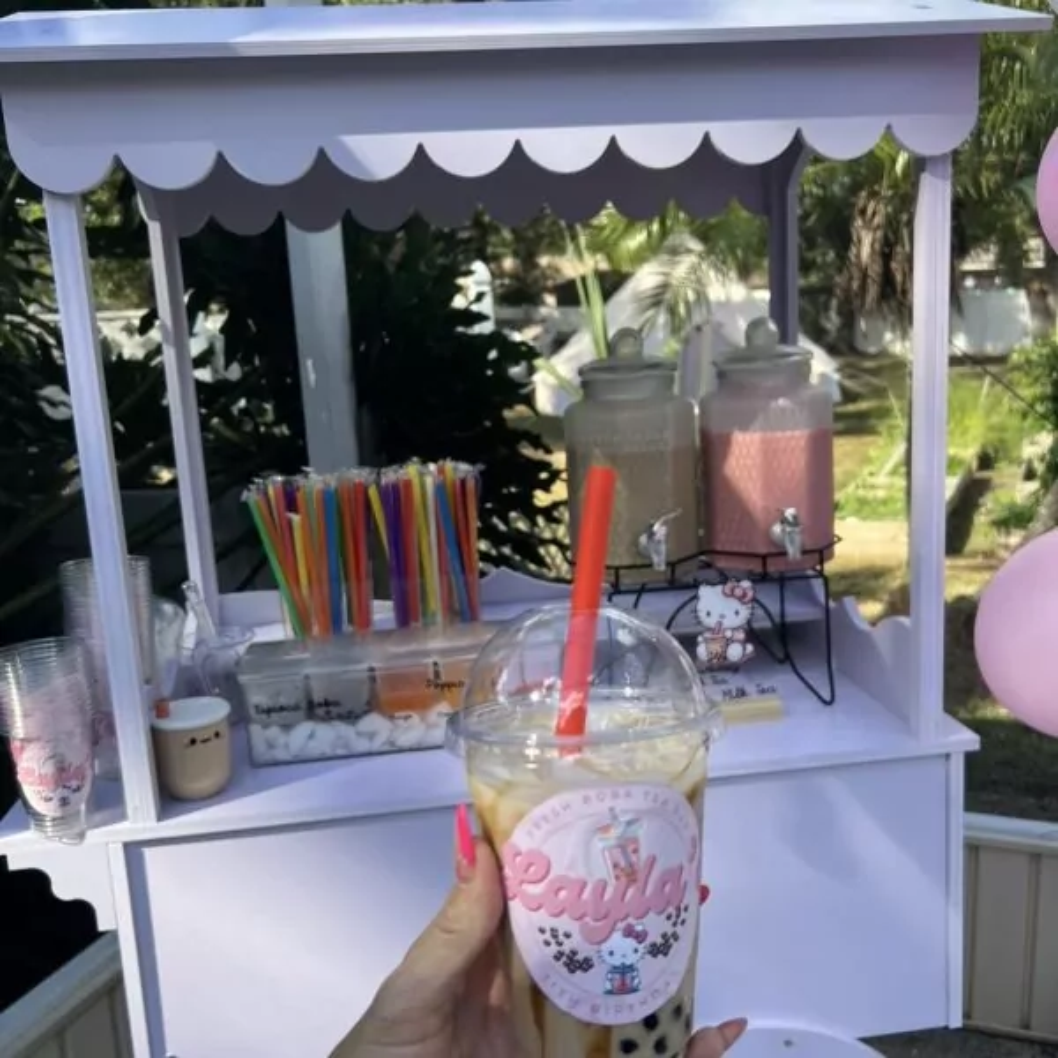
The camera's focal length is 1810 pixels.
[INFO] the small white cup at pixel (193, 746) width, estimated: 0.08 m
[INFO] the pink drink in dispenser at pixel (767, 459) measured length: 0.30 m
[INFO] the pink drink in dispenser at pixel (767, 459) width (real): 0.16 m
